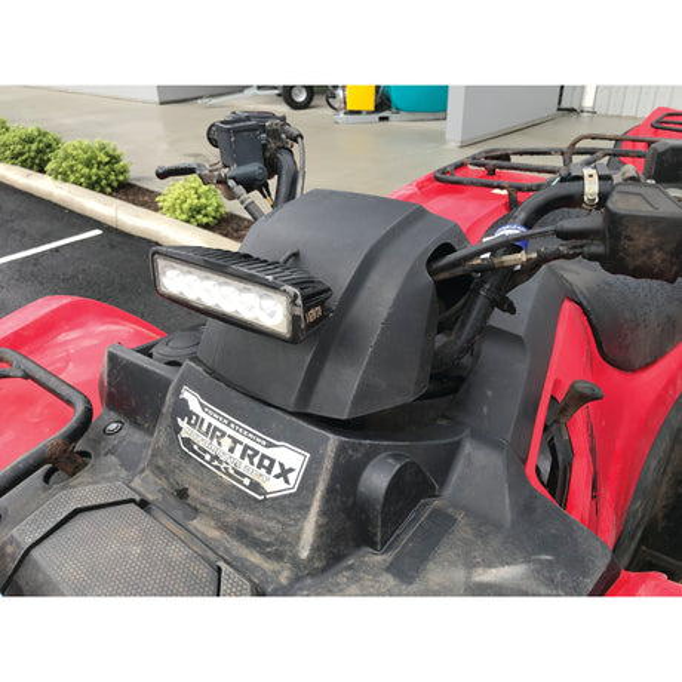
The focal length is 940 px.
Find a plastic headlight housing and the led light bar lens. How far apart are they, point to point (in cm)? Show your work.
Plastic headlight housing: pixel (240, 289), depth: about 83.8 cm
Led light bar lens: pixel (224, 295), depth: about 85.2 cm
Difference across the image: about 1.7 cm
Depth difference = 85.2 - 83.8 = 1.4 cm
Straight-line distance = sqrt(difference across the image^2 + depth difference^2) = sqrt(1.7^2 + 1.4^2) = 2.2 cm
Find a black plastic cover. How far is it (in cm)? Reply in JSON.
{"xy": [356, 303], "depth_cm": 88.6}
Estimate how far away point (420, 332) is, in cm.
90.2
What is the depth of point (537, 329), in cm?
102.9
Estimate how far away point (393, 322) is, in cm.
88.2
